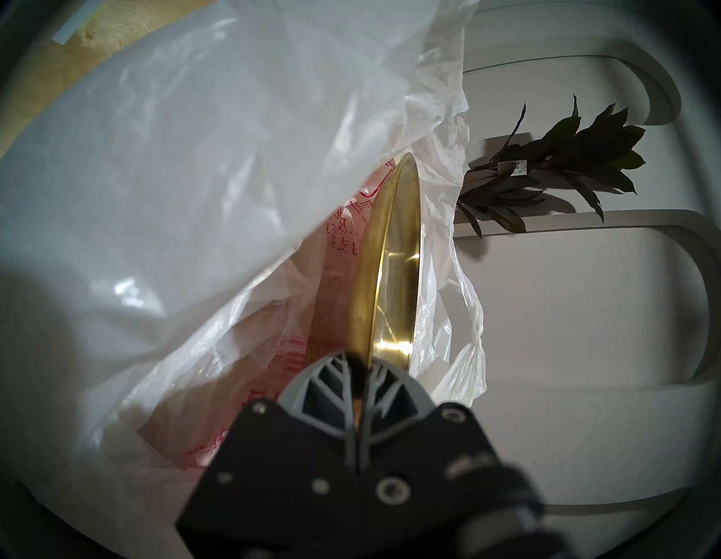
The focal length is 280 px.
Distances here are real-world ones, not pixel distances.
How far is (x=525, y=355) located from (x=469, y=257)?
1.945 ft

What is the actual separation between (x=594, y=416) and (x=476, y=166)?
51.89 inches

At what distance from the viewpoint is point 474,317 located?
32.1 centimetres

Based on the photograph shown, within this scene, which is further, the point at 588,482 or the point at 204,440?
the point at 588,482

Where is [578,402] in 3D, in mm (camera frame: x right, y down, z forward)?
(923, 520, 984)

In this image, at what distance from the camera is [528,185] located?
3.888 ft

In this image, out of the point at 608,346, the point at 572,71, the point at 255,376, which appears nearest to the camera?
the point at 255,376

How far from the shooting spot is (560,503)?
89.1 centimetres

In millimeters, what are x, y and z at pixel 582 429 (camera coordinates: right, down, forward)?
(939, 631, 947)

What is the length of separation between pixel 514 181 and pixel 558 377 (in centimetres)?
95.3

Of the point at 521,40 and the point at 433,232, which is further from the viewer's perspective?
the point at 521,40

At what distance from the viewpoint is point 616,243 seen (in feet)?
3.869

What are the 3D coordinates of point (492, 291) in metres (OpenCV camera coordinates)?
(0.728, 0.075, 1.429)

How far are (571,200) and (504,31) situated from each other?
138.7 centimetres

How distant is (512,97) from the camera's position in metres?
1.577

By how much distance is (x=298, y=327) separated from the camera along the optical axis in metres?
0.183

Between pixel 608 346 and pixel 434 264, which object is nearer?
pixel 434 264

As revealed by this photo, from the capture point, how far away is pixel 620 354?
1071mm

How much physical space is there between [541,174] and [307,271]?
4.661ft

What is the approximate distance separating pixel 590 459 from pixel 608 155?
4.054 feet

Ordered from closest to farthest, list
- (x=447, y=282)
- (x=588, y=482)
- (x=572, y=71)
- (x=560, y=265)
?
(x=447, y=282) → (x=588, y=482) → (x=560, y=265) → (x=572, y=71)

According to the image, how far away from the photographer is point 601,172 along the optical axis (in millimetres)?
941

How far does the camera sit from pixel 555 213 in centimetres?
118.9
